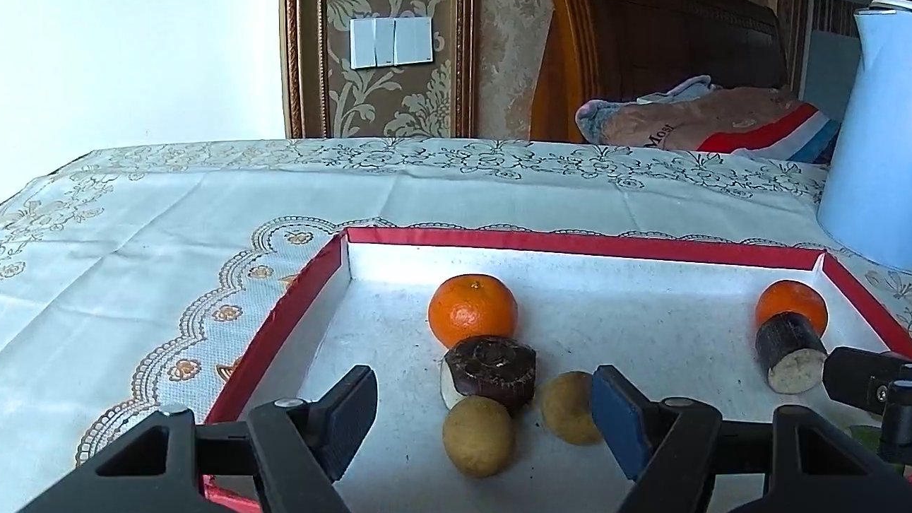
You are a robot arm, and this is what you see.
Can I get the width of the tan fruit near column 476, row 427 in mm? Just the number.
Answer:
26
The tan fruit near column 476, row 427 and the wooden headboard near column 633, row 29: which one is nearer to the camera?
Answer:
tan fruit
